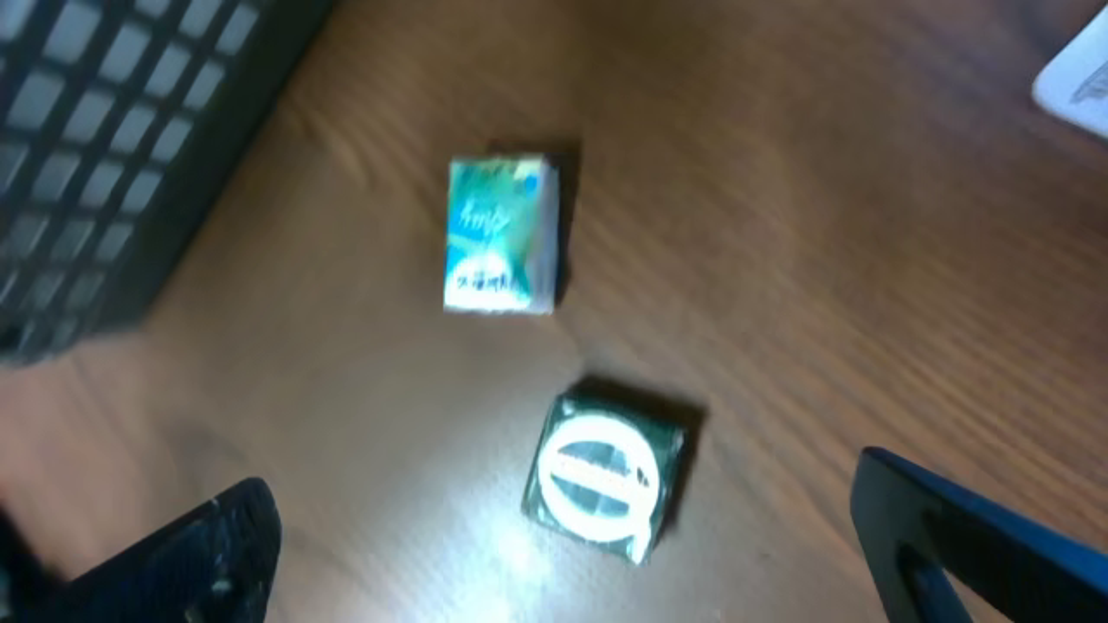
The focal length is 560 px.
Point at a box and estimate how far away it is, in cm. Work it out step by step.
Pixel: (502, 224)
Edge pixels: (499, 312), (504, 158)
Apparent size = sqrt((504 - 499)**2 + (312 - 158)**2) = 154 px
Physical size ~ 7.5 cm
Distance from the camera = focal length * physical size / apparent size = 560 * 7.5 / 154 = 27.3 cm
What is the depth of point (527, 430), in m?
0.295
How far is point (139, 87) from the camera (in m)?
0.280
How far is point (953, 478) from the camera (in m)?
0.232
